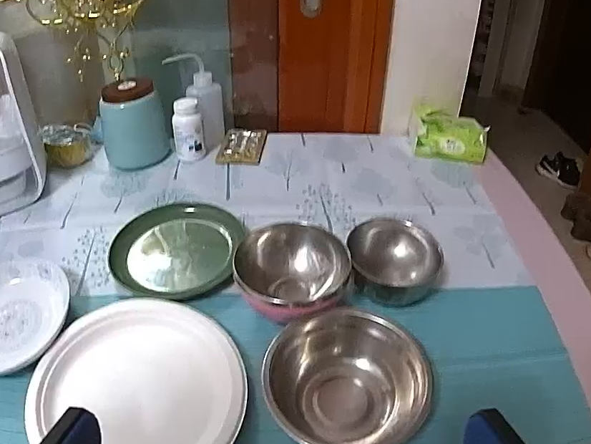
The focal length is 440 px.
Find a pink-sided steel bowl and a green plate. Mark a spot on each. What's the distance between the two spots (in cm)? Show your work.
Pink-sided steel bowl: pixel (290, 271), depth ≈ 47.3 cm
Green plate: pixel (174, 251), depth ≈ 54.1 cm
Offset across the image ≈ 14.7 cm
Depth offset = 54.1 - 47.3 = 6.8 cm
Straight-line distance = √(offset across the image² + depth offset²) = √(14.7² + 6.8²) = 16.2 cm
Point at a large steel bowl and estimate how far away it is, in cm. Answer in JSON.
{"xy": [345, 377], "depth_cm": 41.7}
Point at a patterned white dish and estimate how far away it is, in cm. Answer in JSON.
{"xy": [3, 322], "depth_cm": 45.4}
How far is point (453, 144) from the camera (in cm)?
69.3
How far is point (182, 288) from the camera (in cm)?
50.0
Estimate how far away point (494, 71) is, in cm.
281.3
